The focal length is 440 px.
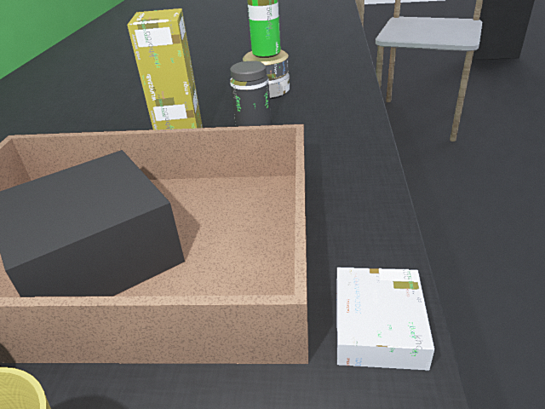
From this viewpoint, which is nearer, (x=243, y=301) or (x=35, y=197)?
(x=243, y=301)

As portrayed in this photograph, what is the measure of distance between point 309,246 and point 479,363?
93.4cm

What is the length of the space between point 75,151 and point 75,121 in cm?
24.0

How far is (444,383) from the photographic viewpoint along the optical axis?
352mm

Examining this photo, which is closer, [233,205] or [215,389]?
[215,389]

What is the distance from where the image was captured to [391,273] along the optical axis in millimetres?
413

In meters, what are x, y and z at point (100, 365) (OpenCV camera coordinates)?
(-0.151, 0.140, 0.387)

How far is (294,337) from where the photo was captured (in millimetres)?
355

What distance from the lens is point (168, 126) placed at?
0.655 meters

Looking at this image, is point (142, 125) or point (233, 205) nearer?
point (233, 205)

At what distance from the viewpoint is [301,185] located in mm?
459

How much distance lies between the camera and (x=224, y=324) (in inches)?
13.74

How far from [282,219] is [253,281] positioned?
0.344ft

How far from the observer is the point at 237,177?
0.613m

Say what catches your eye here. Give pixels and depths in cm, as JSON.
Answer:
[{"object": "box", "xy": [382, 319], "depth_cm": 37.1}, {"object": "jar", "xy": [250, 94], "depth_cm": 67.9}]

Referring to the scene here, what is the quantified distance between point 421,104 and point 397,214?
216.2 centimetres

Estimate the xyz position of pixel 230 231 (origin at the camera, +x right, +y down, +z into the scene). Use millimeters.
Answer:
(-49, 31, 520)

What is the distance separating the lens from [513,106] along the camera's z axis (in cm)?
240.2
